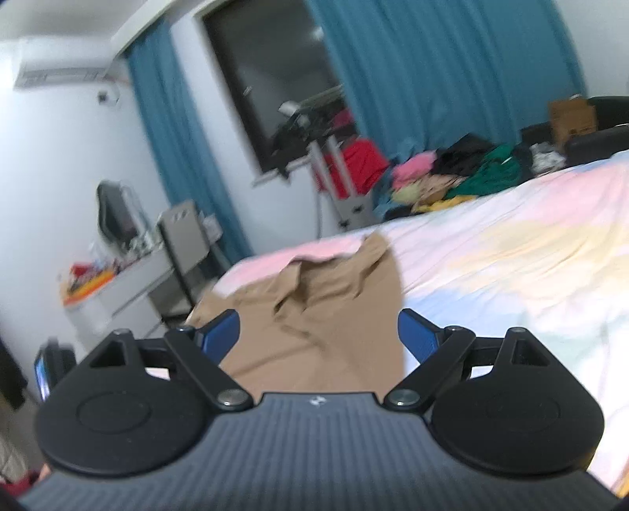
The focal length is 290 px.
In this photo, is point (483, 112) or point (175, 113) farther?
point (175, 113)

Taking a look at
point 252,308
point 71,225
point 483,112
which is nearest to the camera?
point 252,308

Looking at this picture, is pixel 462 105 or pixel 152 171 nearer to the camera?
pixel 462 105

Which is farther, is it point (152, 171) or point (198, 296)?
point (152, 171)

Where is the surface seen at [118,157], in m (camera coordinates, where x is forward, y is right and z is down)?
(1.605, -1.390, -0.612)

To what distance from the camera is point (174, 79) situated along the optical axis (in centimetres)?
169.0

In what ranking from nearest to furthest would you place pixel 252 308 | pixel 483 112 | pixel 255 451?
pixel 255 451, pixel 252 308, pixel 483 112

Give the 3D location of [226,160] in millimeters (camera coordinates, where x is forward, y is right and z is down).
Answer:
(1965, -667, -609)

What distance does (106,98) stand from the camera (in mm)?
1518

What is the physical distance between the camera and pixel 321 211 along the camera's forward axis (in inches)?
74.66

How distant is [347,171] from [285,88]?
0.879 meters

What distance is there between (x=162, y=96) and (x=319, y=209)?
1.473m

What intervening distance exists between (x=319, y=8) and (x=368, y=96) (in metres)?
0.661

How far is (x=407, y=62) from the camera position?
4.529 feet

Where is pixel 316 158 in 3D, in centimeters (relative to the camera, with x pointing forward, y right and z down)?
(124.4, -1.2, -37.9)

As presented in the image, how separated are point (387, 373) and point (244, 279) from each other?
54.0 cm

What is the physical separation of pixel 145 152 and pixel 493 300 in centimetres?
231.2

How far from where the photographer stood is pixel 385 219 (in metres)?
1.479

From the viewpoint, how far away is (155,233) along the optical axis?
70.15 inches

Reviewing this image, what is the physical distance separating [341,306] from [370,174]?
107.9 cm

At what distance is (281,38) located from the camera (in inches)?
64.38

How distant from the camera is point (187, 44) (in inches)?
64.74

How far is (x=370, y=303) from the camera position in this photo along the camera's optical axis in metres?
0.450
